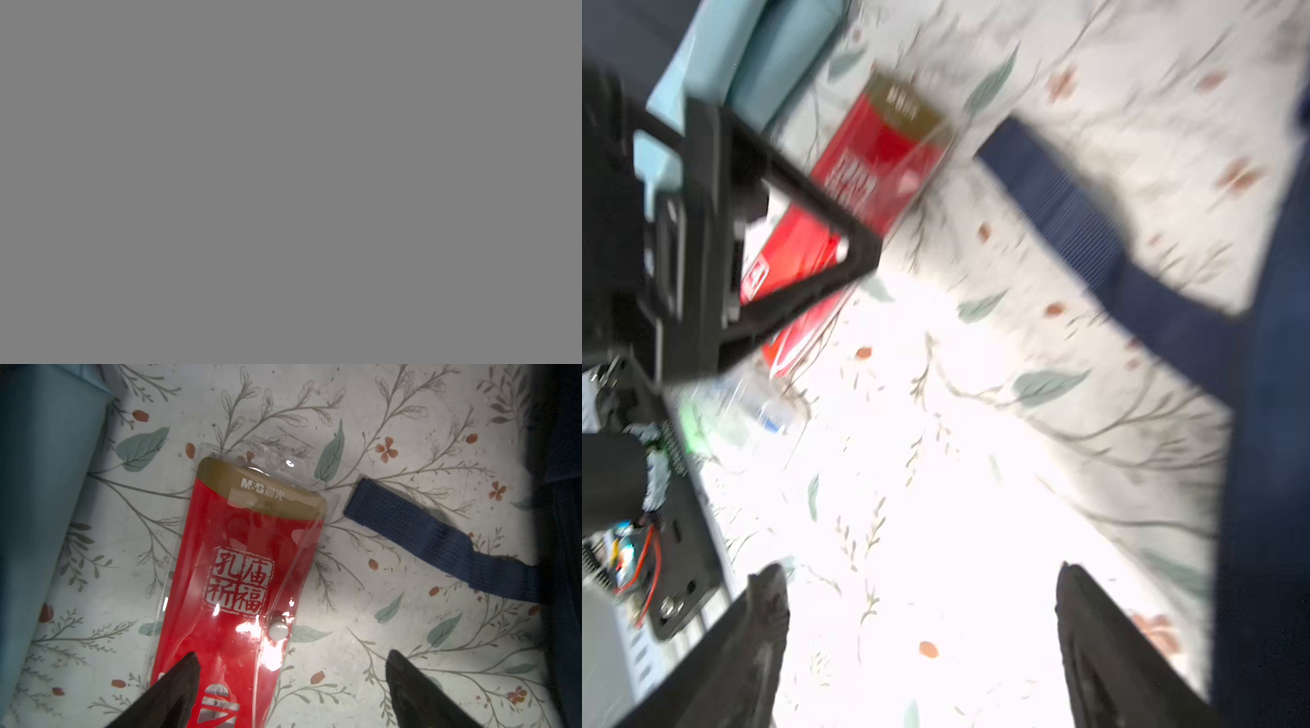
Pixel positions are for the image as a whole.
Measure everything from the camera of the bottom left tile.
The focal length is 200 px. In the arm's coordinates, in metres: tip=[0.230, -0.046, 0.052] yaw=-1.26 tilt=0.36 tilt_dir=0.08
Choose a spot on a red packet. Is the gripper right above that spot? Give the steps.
Red packet: at (239, 559)
Going straight down, the gripper lands at: (284, 625)
Gap right in the image: about -0.027 m
Gap up in the image: about 0.040 m
Image right, in the arm's axes = (cos(yaw), sin(yaw)) = (cos(-1.26), sin(-1.26)) = (0.306, -0.952)
Image up, in the arm's axes = (-sin(yaw), cos(yaw)) = (0.952, 0.306)
Move = gap right * image right + gap up * image up = -0.027 * (0.306, -0.952) + 0.040 * (0.952, 0.306) = (0.030, 0.038) m
Goal = tip + move = (0.230, -0.046) + (0.030, 0.038) = (0.260, -0.008) m
Length of the move = sqrt(0.030^2 + 0.038^2) = 0.048 m
Lined up (within 0.02 m)? 0.048 >= 0.02, so no
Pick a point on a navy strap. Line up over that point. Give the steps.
Navy strap: at (409, 527)
Going straight down, the gripper lands at: (284, 625)
Gap right in the image: about 0.078 m
Gap up in the image: about 0.057 m
Image right, in the arm's axes = (cos(yaw), sin(yaw)) = (cos(-1.26), sin(-1.26)) = (0.306, -0.952)
Image up, in the arm's axes = (-sin(yaw), cos(yaw)) = (0.952, 0.306)
Move = gap right * image right + gap up * image up = 0.078 * (0.306, -0.952) + 0.057 * (0.952, 0.306) = (0.078, -0.057) m
Goal = tip + move = (0.230, -0.046) + (0.078, -0.057) = (0.308, -0.103) m
Length of the move = sqrt(0.078^2 + (-0.057)^2) = 0.097 m
Lined up to begin with (within 0.02 m)? 0.097 >= 0.02, so no
